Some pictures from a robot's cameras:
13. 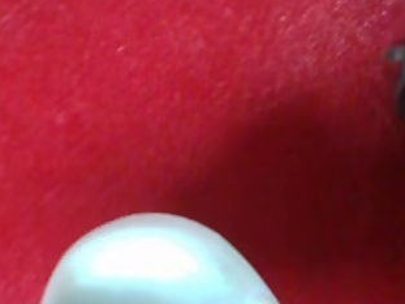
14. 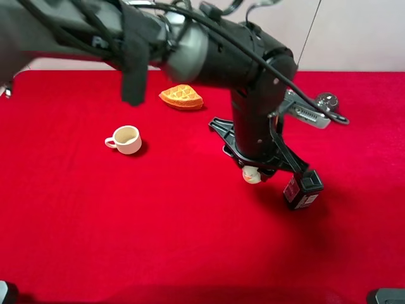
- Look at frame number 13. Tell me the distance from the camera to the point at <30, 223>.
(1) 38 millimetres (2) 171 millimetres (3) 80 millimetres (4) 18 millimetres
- (2) 171 millimetres
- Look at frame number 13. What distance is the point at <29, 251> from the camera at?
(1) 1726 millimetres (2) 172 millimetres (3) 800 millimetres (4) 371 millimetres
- (2) 172 millimetres
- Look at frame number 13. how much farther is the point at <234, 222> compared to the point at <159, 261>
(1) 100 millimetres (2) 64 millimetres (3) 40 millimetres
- (2) 64 millimetres
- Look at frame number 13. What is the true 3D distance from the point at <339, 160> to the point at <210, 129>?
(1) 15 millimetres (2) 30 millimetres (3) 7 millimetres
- (2) 30 millimetres
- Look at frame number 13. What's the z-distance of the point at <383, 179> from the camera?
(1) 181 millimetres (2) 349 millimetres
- (1) 181 millimetres
